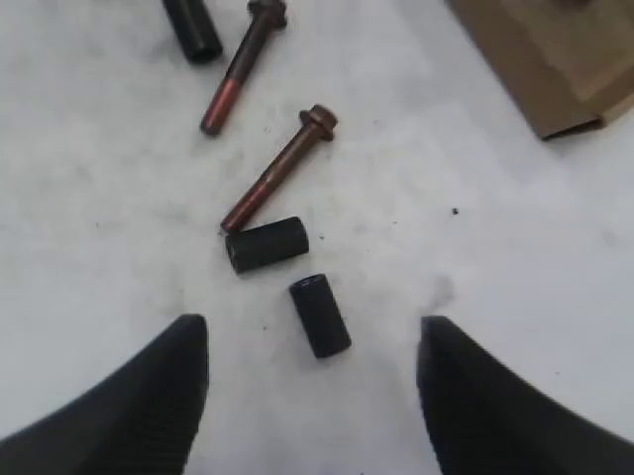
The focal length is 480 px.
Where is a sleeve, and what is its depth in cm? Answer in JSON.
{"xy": [318, 305], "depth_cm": 22.2}
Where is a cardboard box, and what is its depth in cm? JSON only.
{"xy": [555, 58], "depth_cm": 28.4}
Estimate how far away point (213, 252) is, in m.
0.23
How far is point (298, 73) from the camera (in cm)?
25.3
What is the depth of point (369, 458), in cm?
23.0
